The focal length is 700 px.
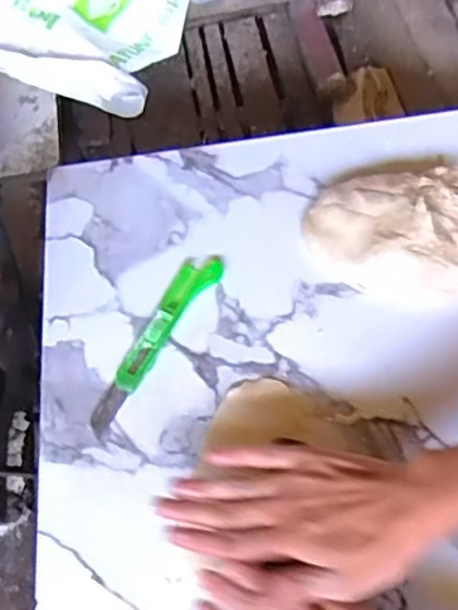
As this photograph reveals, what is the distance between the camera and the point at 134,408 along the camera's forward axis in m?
0.602

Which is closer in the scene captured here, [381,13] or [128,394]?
[128,394]

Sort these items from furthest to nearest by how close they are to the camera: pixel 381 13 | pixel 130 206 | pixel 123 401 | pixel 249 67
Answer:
1. pixel 249 67
2. pixel 381 13
3. pixel 130 206
4. pixel 123 401

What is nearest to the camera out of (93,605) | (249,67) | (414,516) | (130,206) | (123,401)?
(414,516)

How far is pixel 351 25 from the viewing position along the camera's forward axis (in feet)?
4.180

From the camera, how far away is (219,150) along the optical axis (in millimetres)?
724

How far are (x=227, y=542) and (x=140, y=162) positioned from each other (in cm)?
39.2

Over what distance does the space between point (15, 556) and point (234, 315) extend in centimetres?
38.0

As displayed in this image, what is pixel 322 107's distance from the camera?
1.185m

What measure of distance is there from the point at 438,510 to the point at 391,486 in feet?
0.105

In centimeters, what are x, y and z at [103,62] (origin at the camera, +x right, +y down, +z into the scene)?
(-17.8, -34.5, 96.5)

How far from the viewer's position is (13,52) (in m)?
0.970

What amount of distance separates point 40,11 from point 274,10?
47.7 cm

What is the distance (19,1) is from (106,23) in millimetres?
132

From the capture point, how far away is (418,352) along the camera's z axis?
0.614m

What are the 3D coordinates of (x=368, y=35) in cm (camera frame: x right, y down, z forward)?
(24.8, -48.1, 123.0)

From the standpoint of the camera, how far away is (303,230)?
658 millimetres

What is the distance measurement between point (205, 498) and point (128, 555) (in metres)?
0.089

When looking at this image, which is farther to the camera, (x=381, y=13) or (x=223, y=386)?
(x=381, y=13)

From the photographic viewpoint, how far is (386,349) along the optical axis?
2.021 feet

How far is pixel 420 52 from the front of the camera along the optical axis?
3.423 feet

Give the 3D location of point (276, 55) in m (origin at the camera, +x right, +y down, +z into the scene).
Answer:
(0.089, -0.470, 1.294)

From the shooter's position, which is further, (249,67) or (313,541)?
(249,67)
